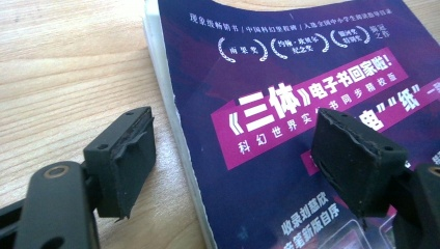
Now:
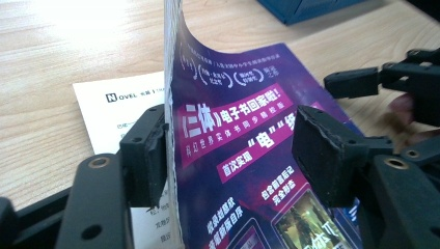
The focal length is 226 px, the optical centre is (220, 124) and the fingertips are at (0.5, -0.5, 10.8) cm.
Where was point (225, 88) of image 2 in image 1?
[318, 54]
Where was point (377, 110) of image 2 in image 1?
out of view
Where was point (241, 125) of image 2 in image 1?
[339, 99]
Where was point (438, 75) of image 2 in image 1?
out of view
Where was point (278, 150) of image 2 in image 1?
[389, 135]
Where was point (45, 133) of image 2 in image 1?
[110, 81]
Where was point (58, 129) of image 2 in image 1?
[124, 78]
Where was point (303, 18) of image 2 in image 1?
out of view
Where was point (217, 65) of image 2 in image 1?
[306, 27]
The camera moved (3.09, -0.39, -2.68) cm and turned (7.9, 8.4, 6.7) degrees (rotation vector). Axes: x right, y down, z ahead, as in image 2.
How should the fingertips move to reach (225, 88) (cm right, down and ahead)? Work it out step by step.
Same point in image 1: (318, 54)
Lens distortion: small
Corrected for the turn = (318, 54) rotated by (-7.9, -8.4, -6.7) degrees = (272, 81)
Disparity in x = 272 - 225 = 47 px
Pixels from centre = 272 - 220 = 52 px
Depth = (focal length * move right - pixels from centre * move ahead) / disparity = (226 * 3.09 - 52 * (-2.68)) / 47 = (698.34 - (-139.36)) / 47 = 837.7 / 47 = 17.8 cm
Right of the camera = (x - centre x) * depth / focal length = (225 - 220) * 17.8 / 226 = 0.4 cm
Down from the camera = (y - centre y) * depth / focal length = (88 - 124) * 17.8 / 226 = -2.8 cm
Offset = (right, down, depth) - fingertips = (0.4, -2.8, 17.8) - (0.5, -0.5, 10.8) = (-0.1, -2.3, 7.0) cm
Between the fingers? no
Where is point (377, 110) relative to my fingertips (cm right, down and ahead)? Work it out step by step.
Same point in image 1: out of view, so can't triangulate
Estimated depth ≈ 21.2 cm
Right of the camera ≈ 14.9 cm
Down from the camera ≈ -1.3 cm
Offset = (right, down, depth) - fingertips = (14.9, -1.3, 21.2) - (0.5, -0.5, 10.8) = (14.4, -0.8, 10.4) cm
Between the fingers? no
